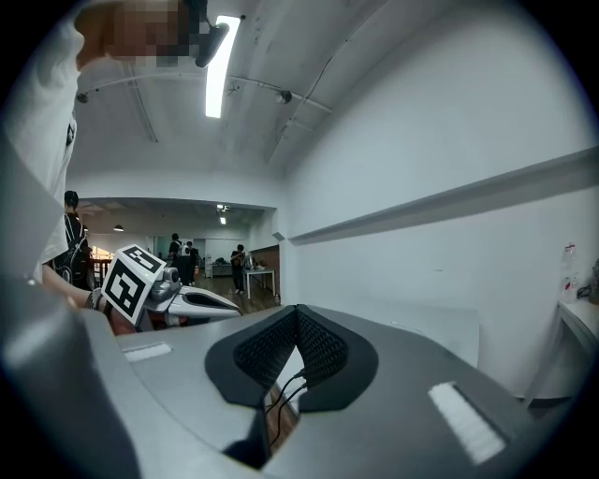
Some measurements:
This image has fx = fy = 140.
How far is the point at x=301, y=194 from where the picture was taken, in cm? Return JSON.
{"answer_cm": 234.3}

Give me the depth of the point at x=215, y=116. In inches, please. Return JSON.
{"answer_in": 51.9}

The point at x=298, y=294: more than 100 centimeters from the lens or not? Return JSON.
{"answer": true}

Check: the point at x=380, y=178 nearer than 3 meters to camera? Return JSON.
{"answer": true}

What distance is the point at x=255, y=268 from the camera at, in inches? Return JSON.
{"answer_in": 170.5}

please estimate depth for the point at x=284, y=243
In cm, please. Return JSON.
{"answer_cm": 289.4}

